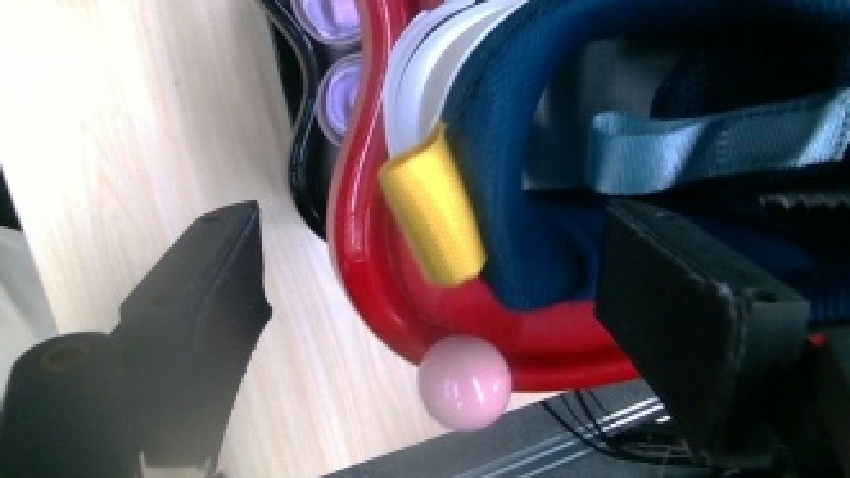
Across, is the pink ball bigger than 1 cm? True or false? true
What's the camera depth reading for the pink ball? Measure in cm. Roughly is fine. Number only. 18
